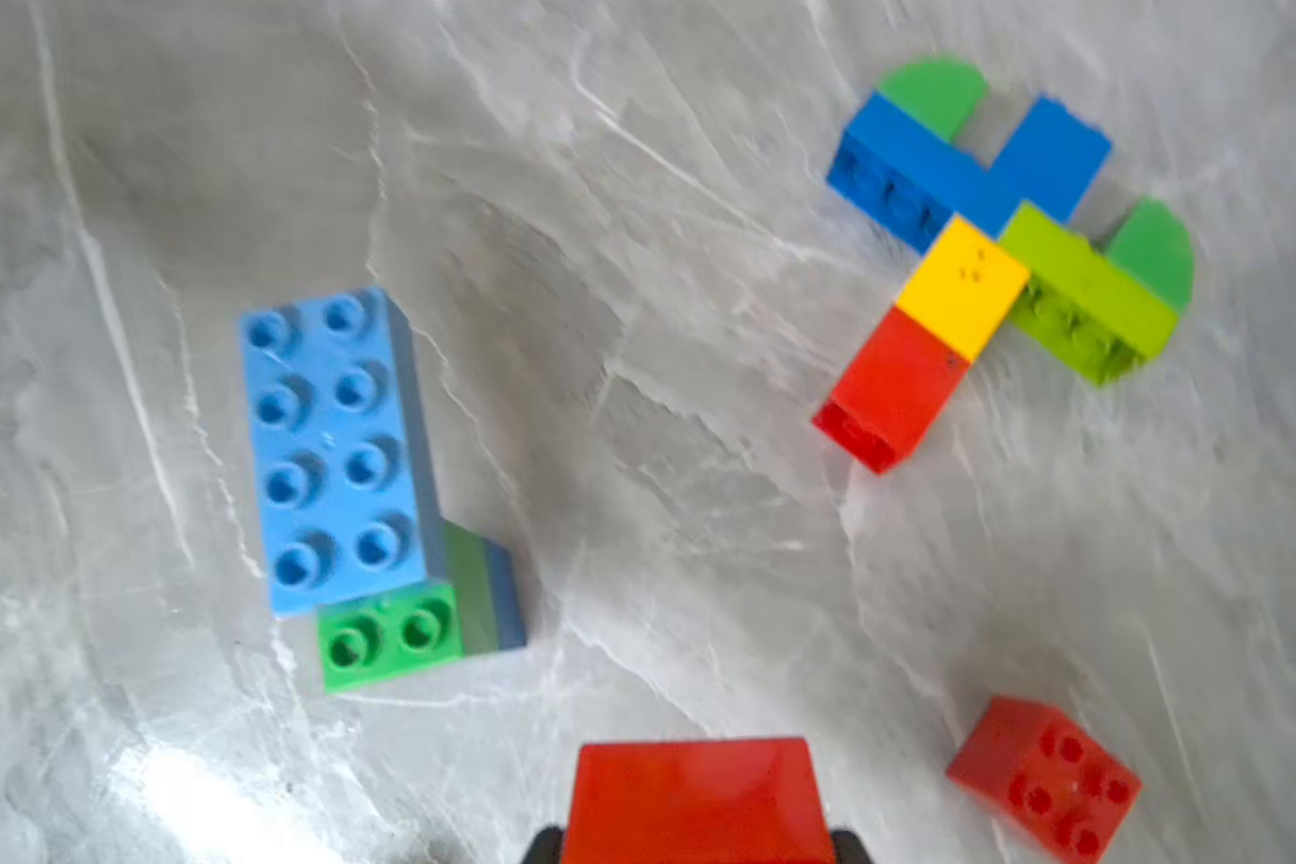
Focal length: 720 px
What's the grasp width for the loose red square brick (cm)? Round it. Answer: 3 centimetres.
